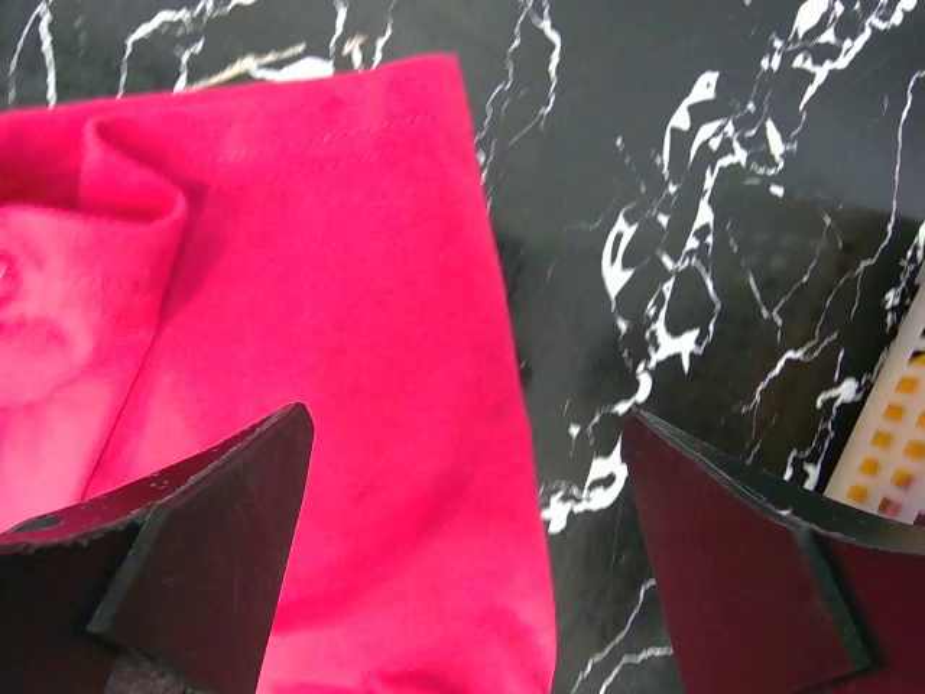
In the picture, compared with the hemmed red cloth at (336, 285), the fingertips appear lower.
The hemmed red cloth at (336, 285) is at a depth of 0.16 metres.
